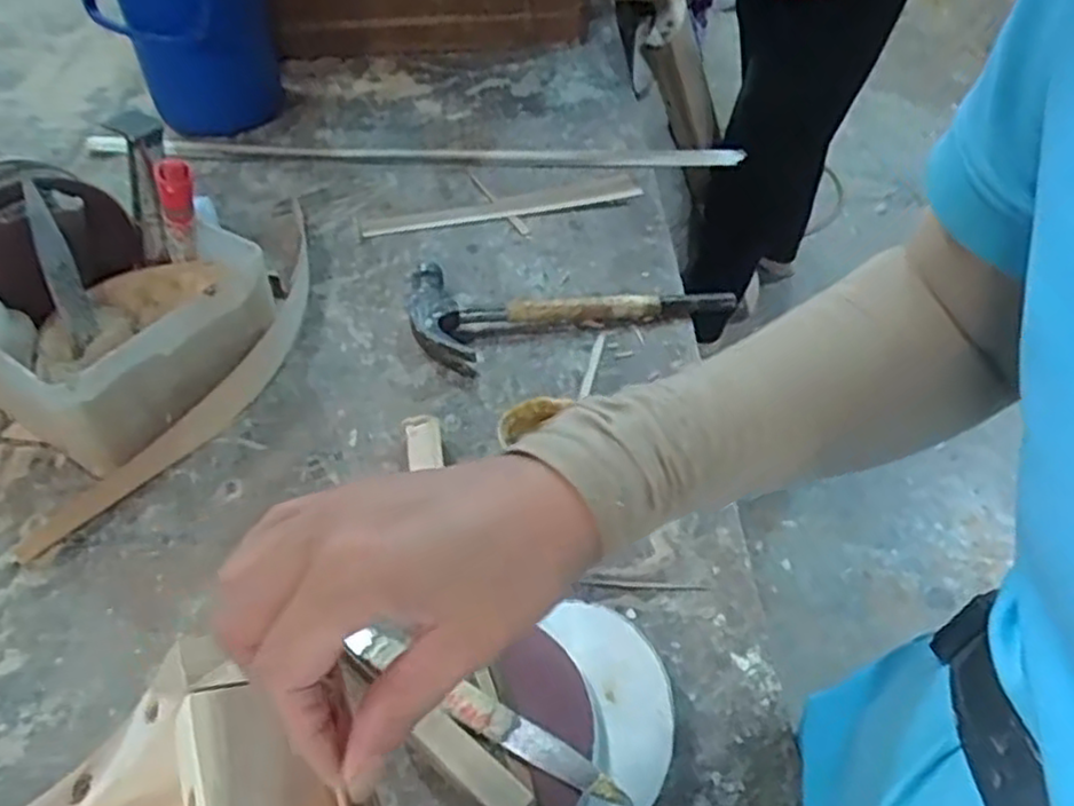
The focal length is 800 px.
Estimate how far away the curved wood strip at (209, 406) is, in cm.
55.2
